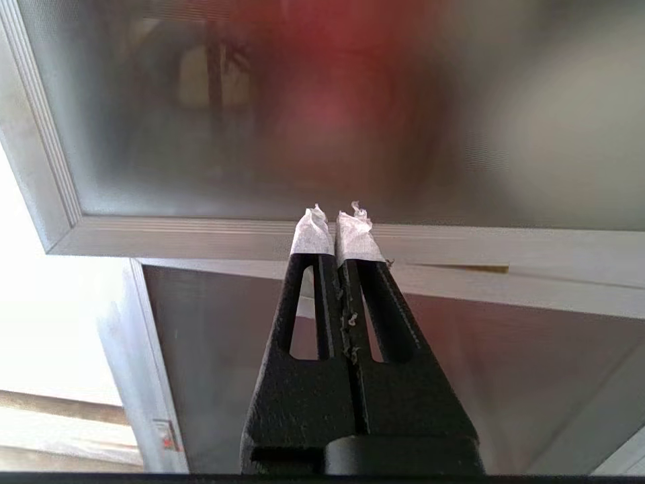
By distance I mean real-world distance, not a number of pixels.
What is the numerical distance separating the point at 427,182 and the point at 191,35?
19.5 centimetres

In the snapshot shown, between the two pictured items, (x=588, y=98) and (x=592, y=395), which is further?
(x=592, y=395)

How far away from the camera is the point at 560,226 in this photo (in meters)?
0.359

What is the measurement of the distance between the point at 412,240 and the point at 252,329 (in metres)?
0.185

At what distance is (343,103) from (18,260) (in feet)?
2.228

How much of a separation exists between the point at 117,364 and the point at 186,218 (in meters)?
0.242

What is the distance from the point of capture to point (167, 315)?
1.404 feet

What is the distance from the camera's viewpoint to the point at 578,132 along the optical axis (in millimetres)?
307

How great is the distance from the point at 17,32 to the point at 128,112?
3.17 inches

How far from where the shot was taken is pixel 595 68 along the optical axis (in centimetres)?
28.1

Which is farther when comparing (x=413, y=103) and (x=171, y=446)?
(x=171, y=446)

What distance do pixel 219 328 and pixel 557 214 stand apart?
32.1cm

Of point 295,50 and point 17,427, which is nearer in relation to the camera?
point 295,50

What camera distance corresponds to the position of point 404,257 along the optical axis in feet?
1.169

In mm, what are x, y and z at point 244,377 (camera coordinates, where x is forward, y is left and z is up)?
(488, 90, -155)

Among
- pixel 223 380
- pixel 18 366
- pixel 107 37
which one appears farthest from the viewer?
pixel 18 366

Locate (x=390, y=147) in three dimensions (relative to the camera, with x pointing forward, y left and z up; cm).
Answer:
(31.7, -4.8, 6.8)

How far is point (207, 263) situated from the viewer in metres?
0.370

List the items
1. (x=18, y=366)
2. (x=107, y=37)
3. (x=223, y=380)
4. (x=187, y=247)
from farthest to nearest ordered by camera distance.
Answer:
(x=18, y=366), (x=223, y=380), (x=187, y=247), (x=107, y=37)

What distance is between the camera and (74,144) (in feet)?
1.038

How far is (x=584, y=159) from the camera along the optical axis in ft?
1.051

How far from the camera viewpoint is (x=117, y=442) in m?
1.006

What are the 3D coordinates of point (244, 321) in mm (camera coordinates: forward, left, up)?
(426, 78, -79)
